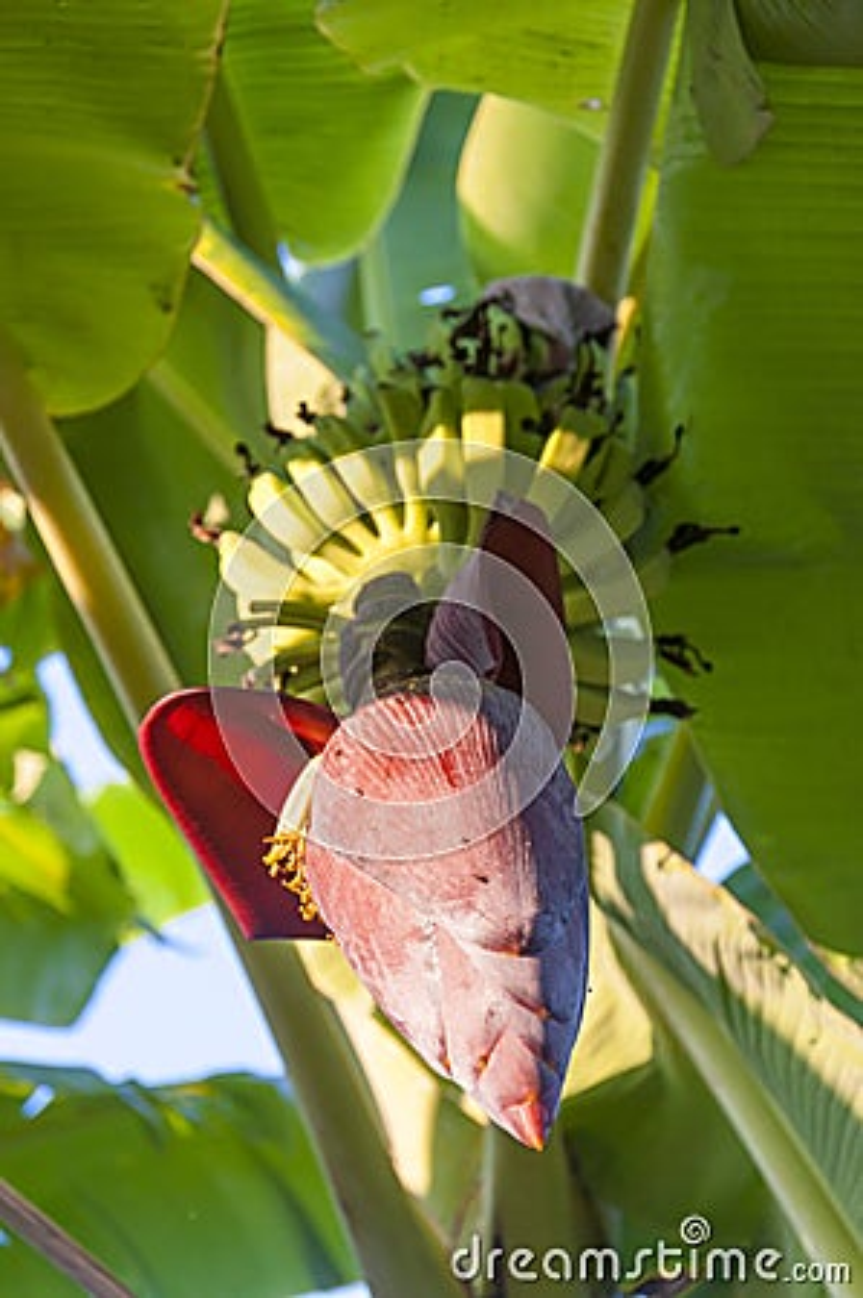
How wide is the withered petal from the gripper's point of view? 0.09 metres
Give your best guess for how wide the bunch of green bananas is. 0.26 metres
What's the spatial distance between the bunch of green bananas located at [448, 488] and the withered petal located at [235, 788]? 0.29 metres
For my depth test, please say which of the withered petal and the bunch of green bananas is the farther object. the bunch of green bananas
